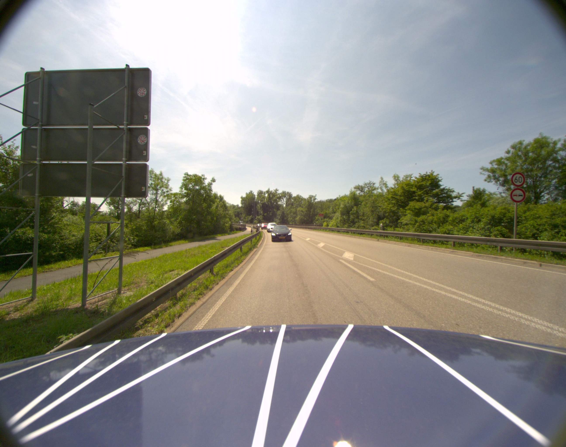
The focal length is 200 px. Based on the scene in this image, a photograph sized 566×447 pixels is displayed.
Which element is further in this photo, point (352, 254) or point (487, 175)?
point (487, 175)

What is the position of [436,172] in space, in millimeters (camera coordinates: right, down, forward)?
(14818, -5205, 19376)

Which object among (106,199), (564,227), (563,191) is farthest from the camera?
(563,191)

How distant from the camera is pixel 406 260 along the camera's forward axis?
8.33m

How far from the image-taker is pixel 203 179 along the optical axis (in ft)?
74.5

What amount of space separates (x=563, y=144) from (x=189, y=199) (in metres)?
44.8

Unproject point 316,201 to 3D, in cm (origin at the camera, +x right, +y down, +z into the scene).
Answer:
(1070, -783, 6493)

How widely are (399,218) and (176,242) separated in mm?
22038

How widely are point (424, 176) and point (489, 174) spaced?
2081 cm

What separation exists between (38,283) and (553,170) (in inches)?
1748

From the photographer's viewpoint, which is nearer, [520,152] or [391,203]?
[391,203]

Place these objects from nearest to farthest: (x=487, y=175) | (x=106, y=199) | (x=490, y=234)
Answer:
(x=106, y=199) → (x=490, y=234) → (x=487, y=175)

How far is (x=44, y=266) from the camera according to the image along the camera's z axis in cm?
932

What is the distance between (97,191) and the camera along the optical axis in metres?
4.27

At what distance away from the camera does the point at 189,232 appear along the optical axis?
67.3ft

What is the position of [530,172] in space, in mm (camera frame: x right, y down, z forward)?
(32266, -6978, 26070)

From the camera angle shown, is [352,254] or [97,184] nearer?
[97,184]

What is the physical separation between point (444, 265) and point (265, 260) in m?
7.01

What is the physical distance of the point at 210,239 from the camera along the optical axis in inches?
798

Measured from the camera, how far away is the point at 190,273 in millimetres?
6322

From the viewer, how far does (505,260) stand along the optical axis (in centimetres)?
705

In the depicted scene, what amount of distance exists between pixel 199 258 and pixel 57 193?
18.8ft

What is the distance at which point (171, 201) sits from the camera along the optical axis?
20.5 metres
